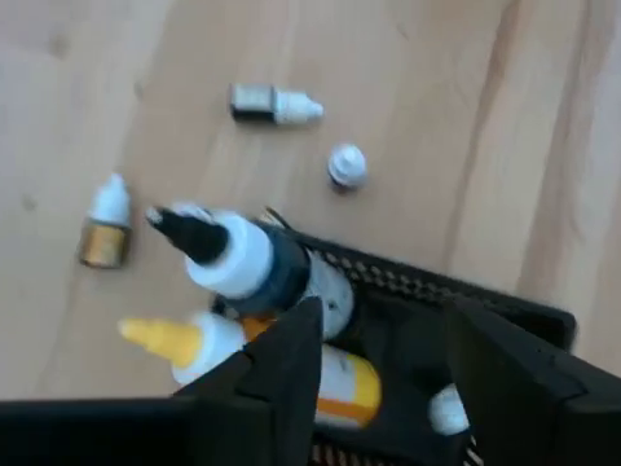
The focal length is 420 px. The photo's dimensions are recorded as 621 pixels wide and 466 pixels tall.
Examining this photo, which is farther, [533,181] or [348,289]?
[533,181]

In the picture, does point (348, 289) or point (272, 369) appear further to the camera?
point (348, 289)

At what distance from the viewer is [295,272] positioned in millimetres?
150

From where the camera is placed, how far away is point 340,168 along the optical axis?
0.196m

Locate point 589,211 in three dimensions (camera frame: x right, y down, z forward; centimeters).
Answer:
(16.0, -1.2, 22.8)

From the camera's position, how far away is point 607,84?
23.4 cm

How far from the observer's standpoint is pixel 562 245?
22.6cm

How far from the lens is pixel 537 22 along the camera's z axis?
0.777 feet

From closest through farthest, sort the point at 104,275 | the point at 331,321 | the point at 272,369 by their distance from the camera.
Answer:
the point at 272,369 < the point at 331,321 < the point at 104,275

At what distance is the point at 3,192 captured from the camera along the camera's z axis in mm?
228

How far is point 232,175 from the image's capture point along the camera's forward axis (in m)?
0.229

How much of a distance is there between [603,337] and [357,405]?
0.154 meters

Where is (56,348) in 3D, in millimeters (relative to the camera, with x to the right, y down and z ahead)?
(-129, 59, 221)

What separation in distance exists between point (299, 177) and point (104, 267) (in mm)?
108

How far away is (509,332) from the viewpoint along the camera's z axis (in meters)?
0.079

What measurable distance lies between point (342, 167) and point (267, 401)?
0.485 feet

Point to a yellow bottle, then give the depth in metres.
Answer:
(347, 388), 0.171 metres

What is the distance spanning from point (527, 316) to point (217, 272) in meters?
0.133
